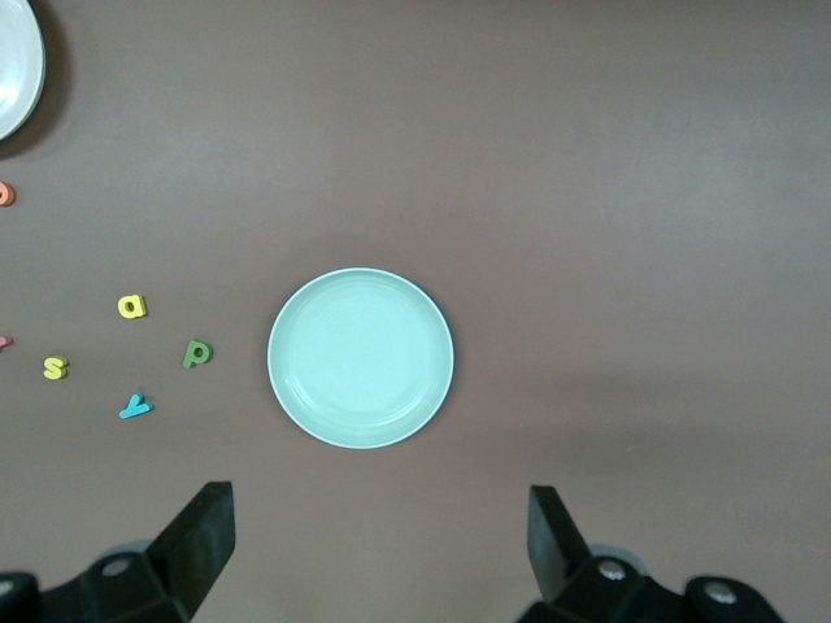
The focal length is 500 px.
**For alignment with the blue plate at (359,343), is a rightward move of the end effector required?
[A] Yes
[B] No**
B

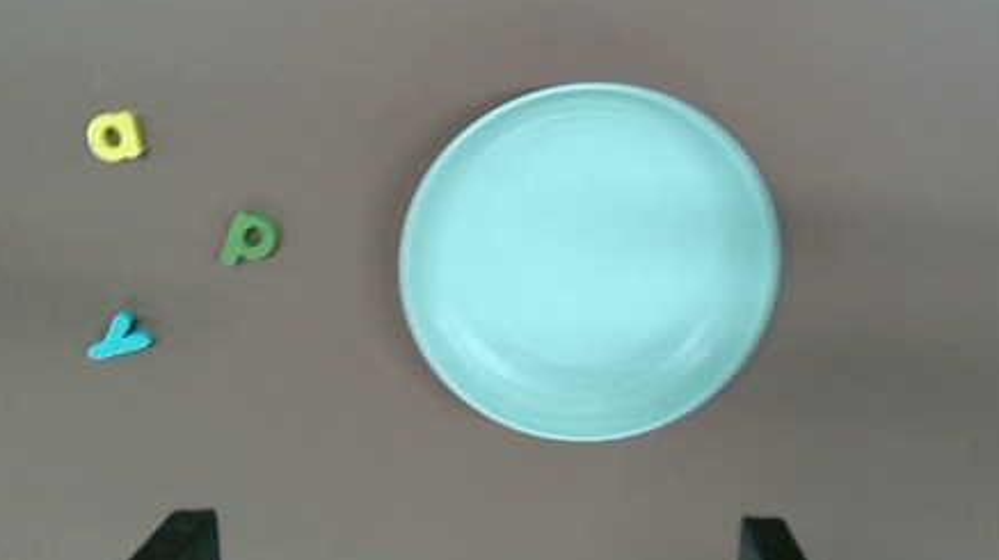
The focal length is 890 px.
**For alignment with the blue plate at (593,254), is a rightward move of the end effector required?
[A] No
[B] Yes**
B

